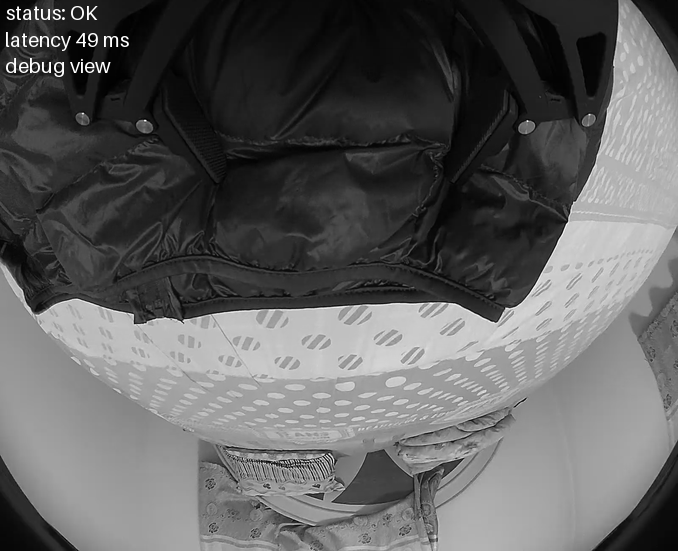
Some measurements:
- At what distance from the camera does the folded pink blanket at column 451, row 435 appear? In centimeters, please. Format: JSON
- {"result_cm": 85.7}
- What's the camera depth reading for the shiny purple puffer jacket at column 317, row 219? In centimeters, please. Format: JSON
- {"result_cm": 9.3}
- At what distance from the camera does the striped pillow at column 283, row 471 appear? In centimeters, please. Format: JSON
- {"result_cm": 94.4}
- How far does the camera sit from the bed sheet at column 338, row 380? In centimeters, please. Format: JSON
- {"result_cm": 32.3}
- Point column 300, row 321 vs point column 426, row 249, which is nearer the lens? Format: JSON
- {"result": "point column 426, row 249"}
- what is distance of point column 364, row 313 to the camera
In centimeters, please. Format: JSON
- {"result_cm": 21.6}
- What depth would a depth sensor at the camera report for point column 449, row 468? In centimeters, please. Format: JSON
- {"result_cm": 104.0}
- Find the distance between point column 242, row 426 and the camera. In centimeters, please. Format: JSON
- {"result_cm": 55.3}
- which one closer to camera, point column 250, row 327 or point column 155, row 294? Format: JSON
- {"result": "point column 155, row 294"}
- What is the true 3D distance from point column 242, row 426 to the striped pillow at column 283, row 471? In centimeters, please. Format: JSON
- {"result_cm": 72.3}
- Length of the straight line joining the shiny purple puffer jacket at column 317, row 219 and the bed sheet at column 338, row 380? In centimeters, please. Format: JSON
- {"result_cm": 29.1}
